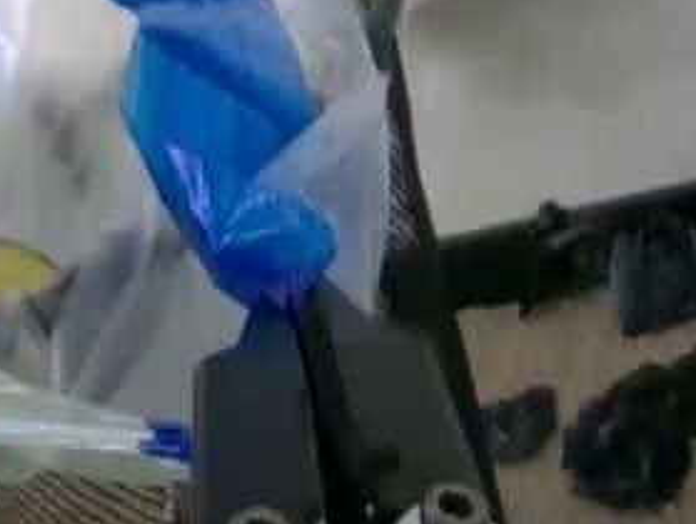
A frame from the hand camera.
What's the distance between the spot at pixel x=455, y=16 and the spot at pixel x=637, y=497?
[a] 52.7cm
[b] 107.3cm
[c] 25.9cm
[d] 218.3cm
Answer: [c]
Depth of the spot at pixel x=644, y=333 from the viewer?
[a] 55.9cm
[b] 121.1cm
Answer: [a]
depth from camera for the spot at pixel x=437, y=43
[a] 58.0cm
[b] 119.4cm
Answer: [a]
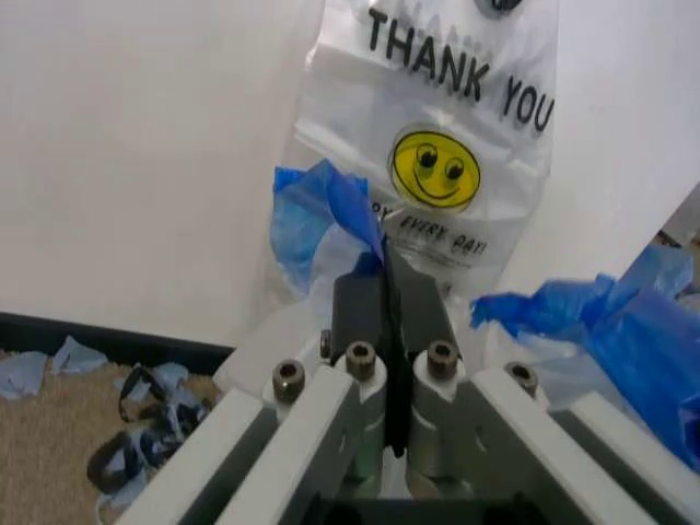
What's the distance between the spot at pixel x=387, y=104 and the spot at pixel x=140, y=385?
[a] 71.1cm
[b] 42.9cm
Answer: [b]
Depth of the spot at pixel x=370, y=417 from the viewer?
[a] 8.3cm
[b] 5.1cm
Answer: [a]
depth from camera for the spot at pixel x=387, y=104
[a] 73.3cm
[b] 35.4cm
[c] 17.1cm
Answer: [b]
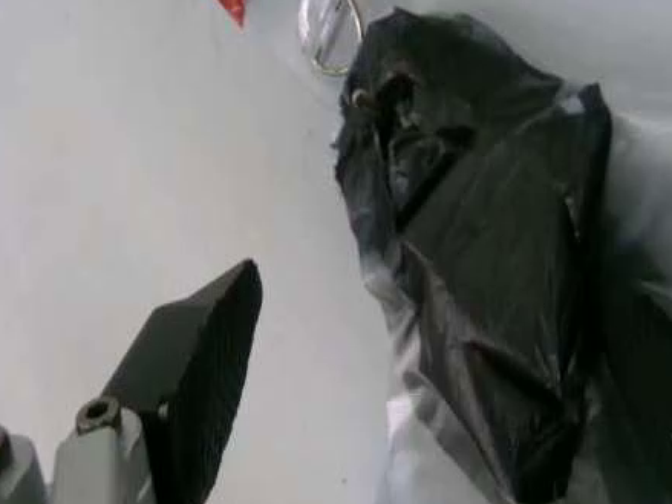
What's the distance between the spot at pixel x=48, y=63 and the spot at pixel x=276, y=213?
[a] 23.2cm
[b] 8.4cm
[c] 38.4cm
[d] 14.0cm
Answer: [d]
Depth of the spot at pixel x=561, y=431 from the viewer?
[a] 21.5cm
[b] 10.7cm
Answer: [b]
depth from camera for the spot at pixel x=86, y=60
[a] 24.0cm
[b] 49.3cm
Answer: [a]
